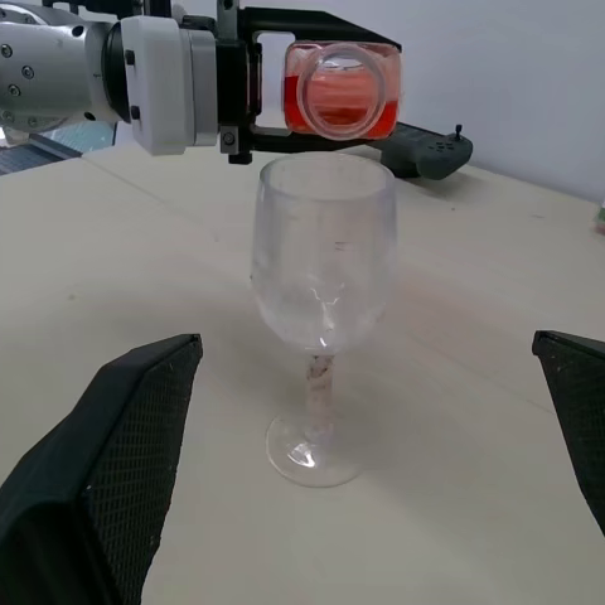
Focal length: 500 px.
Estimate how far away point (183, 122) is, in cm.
21.7
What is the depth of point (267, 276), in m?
0.23
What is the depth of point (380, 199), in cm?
21.0
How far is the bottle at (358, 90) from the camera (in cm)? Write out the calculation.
Real size ≈ 5.4 cm
Opposite edges: (284, 90), (400, 90)
Size in the image = 400 - 284 = 116 px
Distance from the camera = focal length * real size / size in the image = 500 * 5.4 / 116 = 23.3 cm
